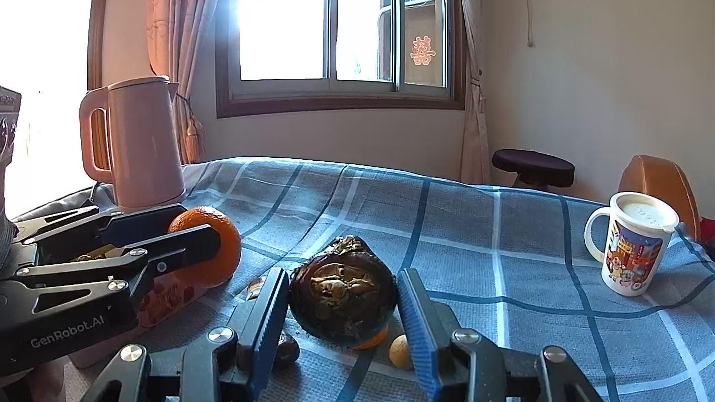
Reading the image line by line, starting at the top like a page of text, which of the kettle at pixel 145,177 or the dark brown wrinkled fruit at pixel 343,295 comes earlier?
the kettle
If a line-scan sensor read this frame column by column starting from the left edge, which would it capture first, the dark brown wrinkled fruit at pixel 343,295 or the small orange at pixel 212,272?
the small orange
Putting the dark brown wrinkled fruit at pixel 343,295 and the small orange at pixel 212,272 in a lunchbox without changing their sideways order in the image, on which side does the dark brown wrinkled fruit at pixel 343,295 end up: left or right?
right
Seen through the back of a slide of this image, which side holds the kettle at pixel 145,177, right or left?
right
